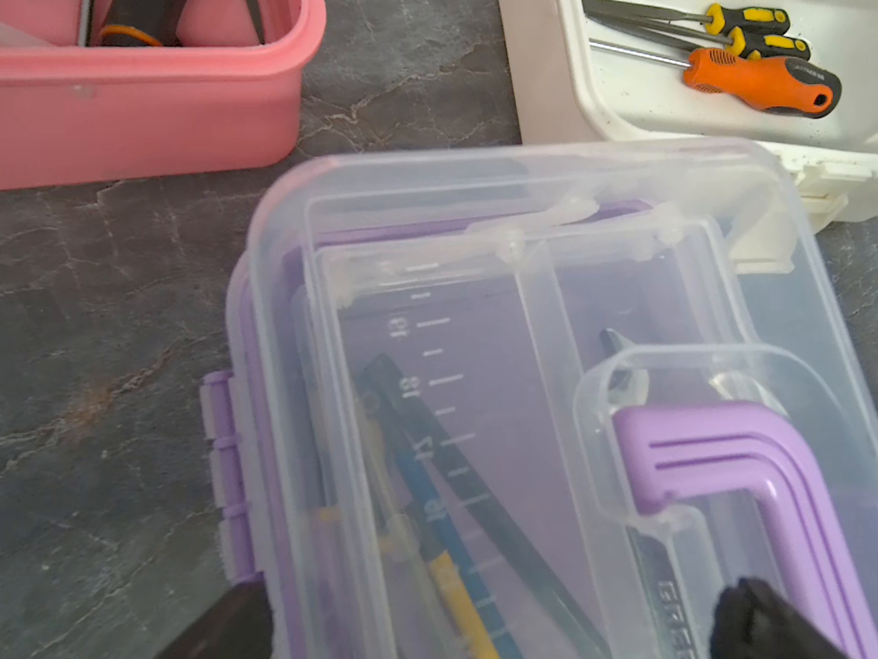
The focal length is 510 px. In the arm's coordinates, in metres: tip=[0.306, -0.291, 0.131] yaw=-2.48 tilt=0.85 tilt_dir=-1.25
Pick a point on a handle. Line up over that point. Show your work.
Handle: pixel (738, 448)
Where the gripper would land: (378, 553)
Error right in the picture: about 0.057 m
Error up in the picture: about 0.029 m
Picture right, in the arm's axes = (cos(yaw), sin(yaw)) = (cos(-2.48), sin(-2.48)) = (-0.789, -0.614)
Picture up, in the arm's axes = (-sin(yaw), cos(yaw)) = (0.614, -0.789)
Move = error right * picture right + error up * picture up = 0.057 * (-0.789, -0.614) + 0.029 * (0.614, -0.789) = (-0.027, -0.058) m
Target = tip + move = (0.306, -0.291) + (-0.027, -0.058) = (0.279, -0.349) m
Distance to move = sqrt((-0.027)^2 + (-0.058)^2) = 0.064 m
Lined up before moving (within 0.02 m)? 0.064 >= 0.02, so no
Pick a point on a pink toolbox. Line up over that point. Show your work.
Pink toolbox: pixel (24, 108)
Where the gripper would land: (378, 553)
Error right in the picture: about -0.118 m
Error up in the picture: about 0.119 m
Picture right, in the arm's axes = (cos(yaw), sin(yaw)) = (cos(-2.48), sin(-2.48)) = (-0.789, -0.614)
Picture up, in the arm's axes = (-sin(yaw), cos(yaw)) = (0.614, -0.789)
Move = error right * picture right + error up * picture up = -0.118 * (-0.789, -0.614) + 0.119 * (0.614, -0.789) = (0.166, -0.021) m
Target = tip + move = (0.306, -0.291) + (0.166, -0.021) = (0.472, -0.312) m
Distance to move = sqrt(0.166^2 + (-0.021)^2) = 0.167 m
Lined up before moving (within 0.02 m)? 0.167 >= 0.02, so no
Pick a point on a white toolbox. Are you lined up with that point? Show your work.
White toolbox: pixel (547, 69)
Where the gripper would land: (378, 553)
Error right in the picture: about 0.053 m
Error up in the picture: about 0.189 m
Picture right, in the arm's axes = (cos(yaw), sin(yaw)) = (cos(-2.48), sin(-2.48)) = (-0.789, -0.614)
Picture up, in the arm's axes = (-sin(yaw), cos(yaw)) = (0.614, -0.789)
Move = error right * picture right + error up * picture up = 0.053 * (-0.789, -0.614) + 0.189 * (0.614, -0.789) = (0.074, -0.182) m
Target = tip + move = (0.306, -0.291) + (0.074, -0.182) = (0.380, -0.473) m
Distance to move = sqrt(0.074^2 + (-0.182)^2) = 0.196 m
Lined up (within 0.02 m)? 0.196 >= 0.02, so no
